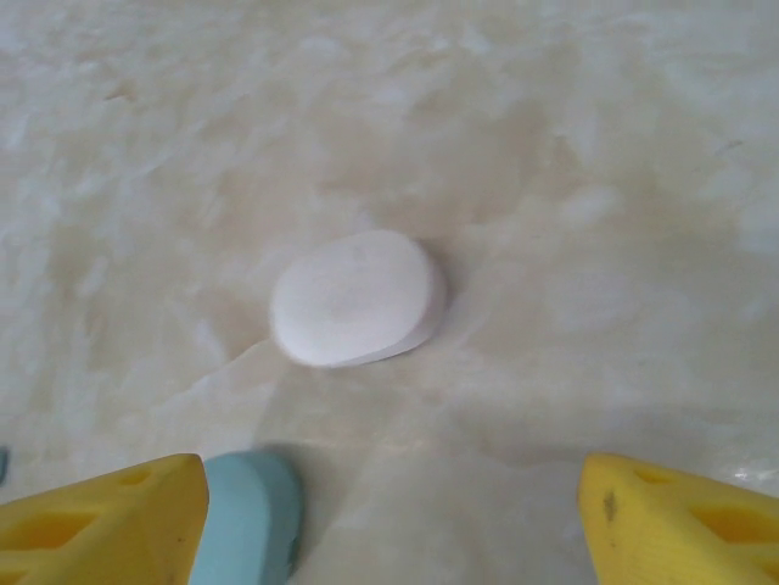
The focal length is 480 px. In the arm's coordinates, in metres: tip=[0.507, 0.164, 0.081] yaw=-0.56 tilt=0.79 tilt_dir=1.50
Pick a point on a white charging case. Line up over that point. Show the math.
White charging case: pixel (363, 299)
Going straight down, the gripper lands at: (482, 451)
Gap right in the image ≈ -0.029 m
Gap up in the image ≈ 0.048 m
Image right, in the arm's axes = (cos(yaw), sin(yaw)) = (cos(-0.56), sin(-0.56)) = (0.847, -0.531)
Image up, in the arm's axes = (-sin(yaw), cos(yaw)) = (0.531, 0.847)
Move = gap right * image right + gap up * image up = -0.029 * (0.847, -0.531) + 0.048 * (0.531, 0.847) = (0.001, 0.056) m
New position = tip + move = (0.507, 0.164) + (0.001, 0.056) = (0.508, 0.220) m
Distance to move = sqrt(0.001^2 + 0.056^2) = 0.056 m
Already lined up (within 0.02 m)? 0.056 >= 0.02, so no
